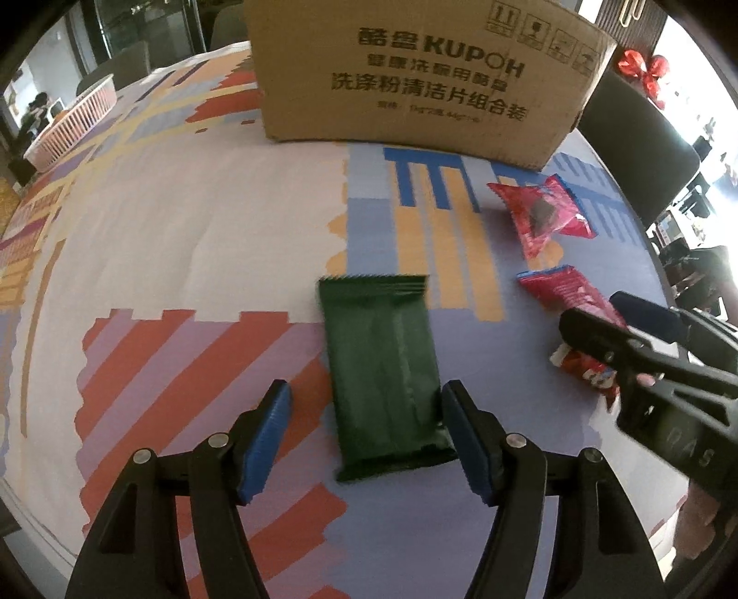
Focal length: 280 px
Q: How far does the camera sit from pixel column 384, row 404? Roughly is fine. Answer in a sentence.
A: The distance between the lens and pixel column 384, row 404 is 5 inches.
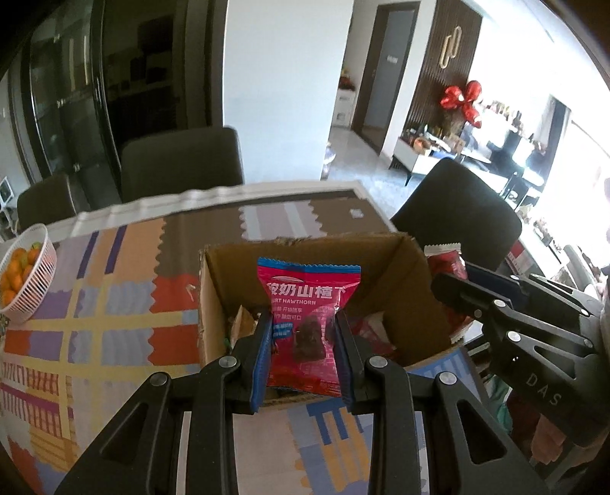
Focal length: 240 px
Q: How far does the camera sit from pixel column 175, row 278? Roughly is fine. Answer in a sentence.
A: The distance between the lens and pixel column 175, row 278 is 14 inches.
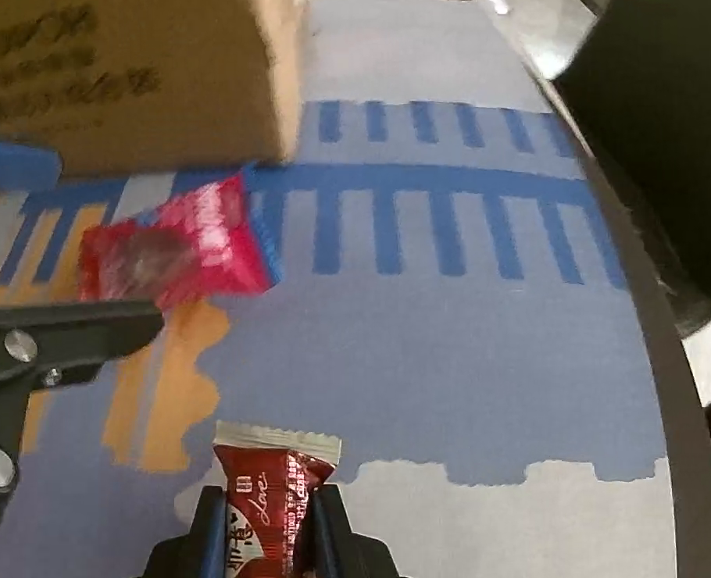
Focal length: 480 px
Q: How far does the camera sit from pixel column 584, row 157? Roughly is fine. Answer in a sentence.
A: The distance between the lens and pixel column 584, row 157 is 9 inches.
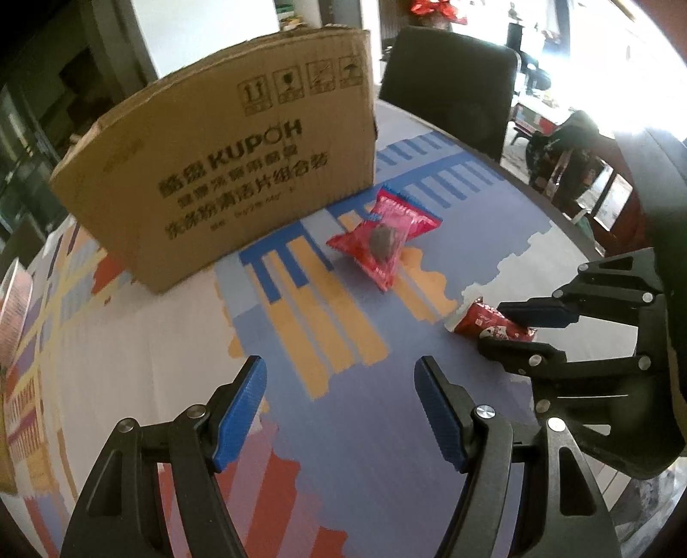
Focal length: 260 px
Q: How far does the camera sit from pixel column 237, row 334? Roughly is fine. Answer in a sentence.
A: The distance between the lens and pixel column 237, row 334 is 7 inches.
